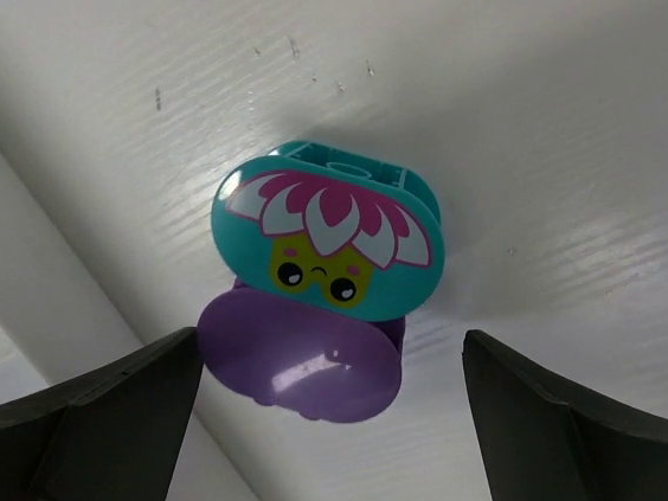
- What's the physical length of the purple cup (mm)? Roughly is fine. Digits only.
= 61
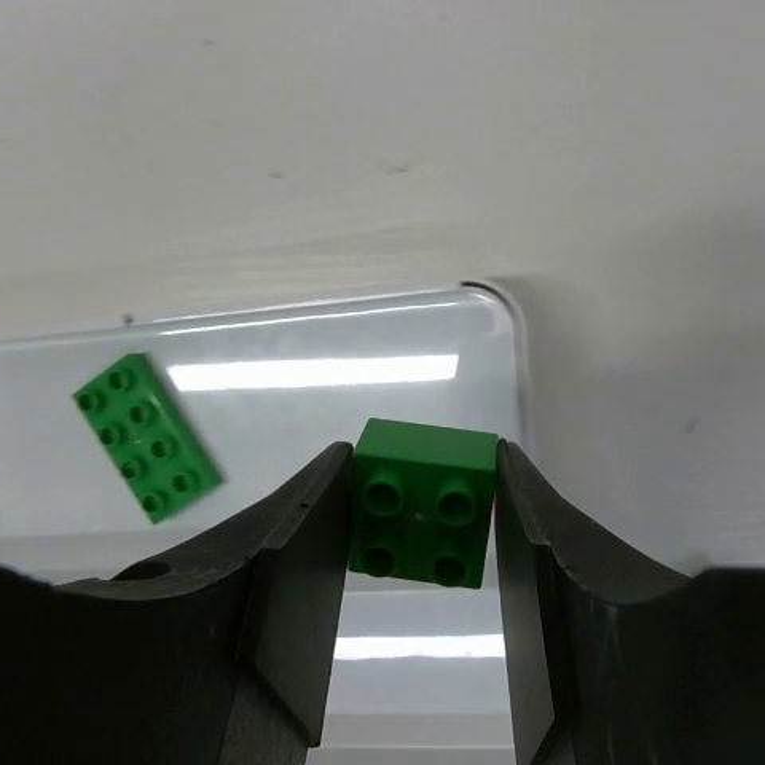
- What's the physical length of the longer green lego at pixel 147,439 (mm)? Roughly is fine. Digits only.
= 63
